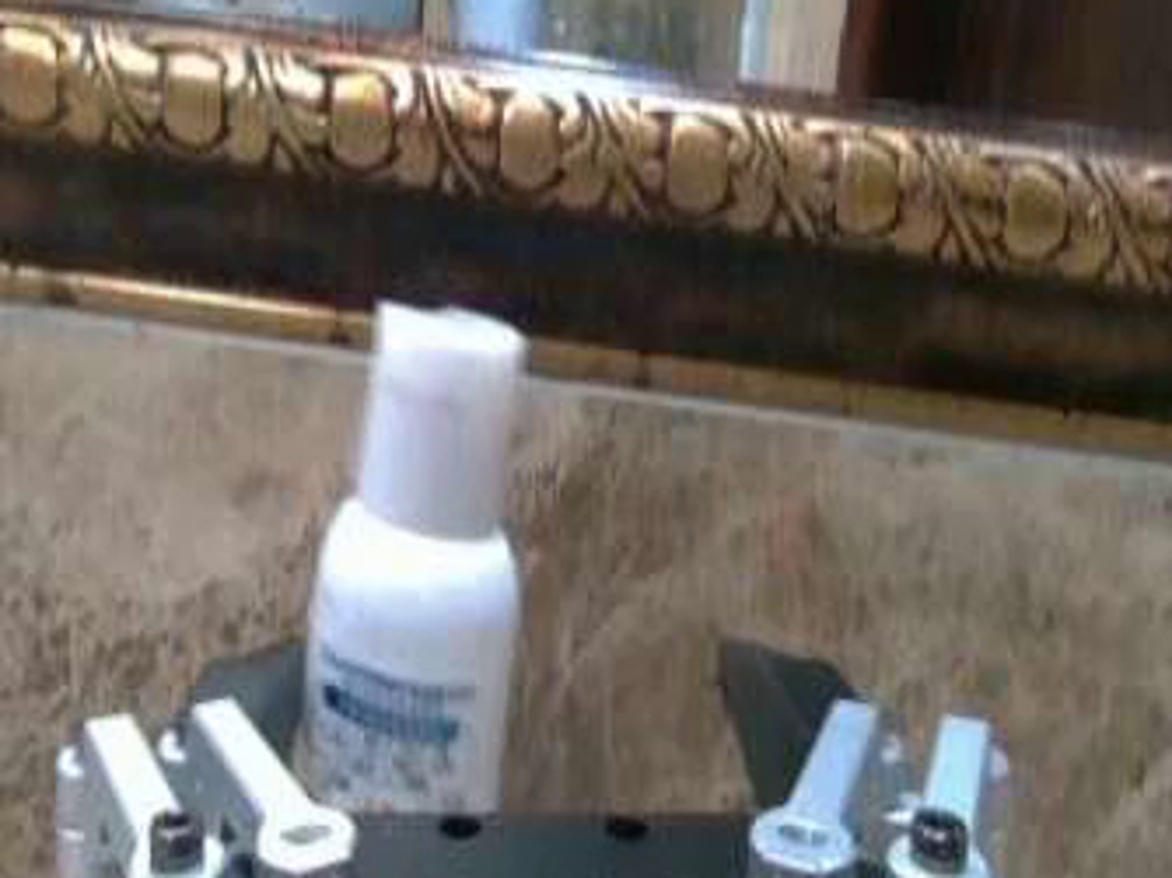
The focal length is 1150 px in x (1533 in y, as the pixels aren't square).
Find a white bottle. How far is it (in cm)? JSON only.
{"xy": [414, 624], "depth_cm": 20.2}
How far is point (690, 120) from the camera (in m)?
0.26
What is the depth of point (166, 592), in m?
0.29
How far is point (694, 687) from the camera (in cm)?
28.5
